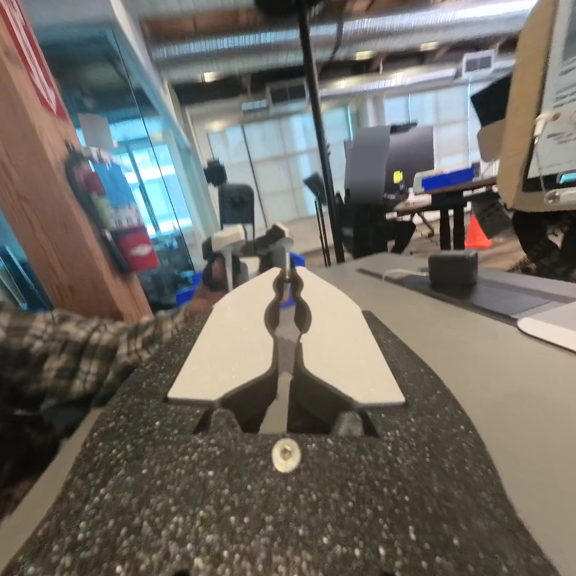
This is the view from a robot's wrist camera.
- Of the spot at pixel (58,60) and the spot at pixel (454,347), which sits deeper in the scene? Reply in plain English.
- Out of the spot at pixel (58,60) and the spot at pixel (454,347), the one further from the camera is the spot at pixel (58,60).
- The spot at pixel (528,107) — depth? Reply in plain English.
- Measured from the camera, the spot at pixel (528,107) is 28.0 centimetres away.
- Which sits in front relative to the camera, the spot at pixel (317,482) or the spot at pixel (101,64)? Reply in plain English.
- Between the spot at pixel (317,482) and the spot at pixel (101,64), the lens is nearest to the spot at pixel (317,482).
- Which one is farther, camera-wise: the spot at pixel (261,118) or the spot at pixel (512,372)? Reply in plain English.
- Comparing the spot at pixel (512,372) and the spot at pixel (261,118), the more distant object is the spot at pixel (261,118).
- Straight-line distance, the spot at pixel (58,60) to the spot at pixel (454,347)? Reply in plain English.
- Between the spot at pixel (58,60) and the spot at pixel (454,347), the distance is 432.8 centimetres.
- Measure how far the spot at pixel (528,107) and the spot at pixel (317,482) are from each other. Reply in plain English.
- Straight-line distance, the spot at pixel (528,107) to the spot at pixel (317,482): 43.6 centimetres.
